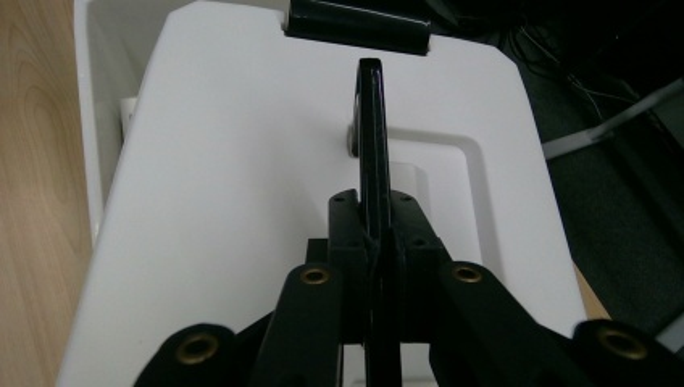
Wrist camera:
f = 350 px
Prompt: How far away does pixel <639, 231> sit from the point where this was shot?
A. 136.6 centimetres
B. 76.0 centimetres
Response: A

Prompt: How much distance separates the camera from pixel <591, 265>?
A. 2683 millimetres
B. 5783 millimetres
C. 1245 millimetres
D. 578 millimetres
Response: C

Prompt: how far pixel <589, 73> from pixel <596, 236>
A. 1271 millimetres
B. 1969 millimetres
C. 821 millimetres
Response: C

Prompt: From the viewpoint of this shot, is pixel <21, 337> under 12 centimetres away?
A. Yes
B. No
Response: B

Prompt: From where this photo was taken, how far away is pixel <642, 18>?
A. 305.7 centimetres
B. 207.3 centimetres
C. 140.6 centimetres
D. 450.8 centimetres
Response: C

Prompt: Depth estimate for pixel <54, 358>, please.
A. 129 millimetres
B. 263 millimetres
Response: B

